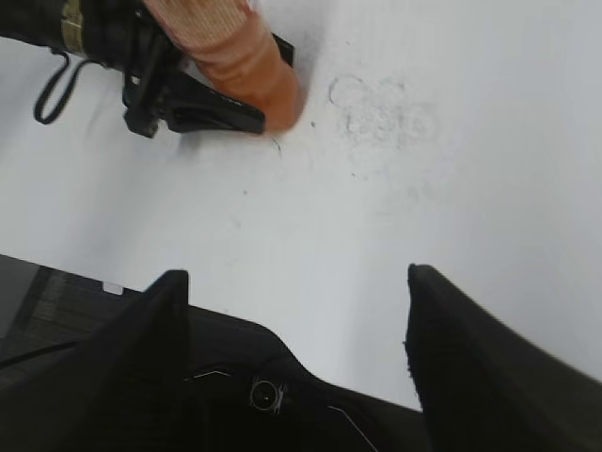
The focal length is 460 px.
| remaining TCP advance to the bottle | 189 millimetres |
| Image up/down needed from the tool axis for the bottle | up |
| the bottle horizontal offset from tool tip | left 39 millimetres |
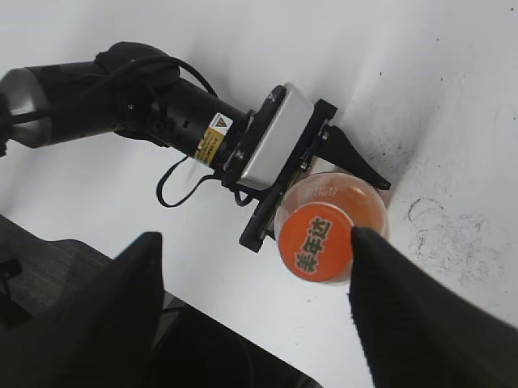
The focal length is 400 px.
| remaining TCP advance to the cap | 23 millimetres |
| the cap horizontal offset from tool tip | right 22 millimetres |
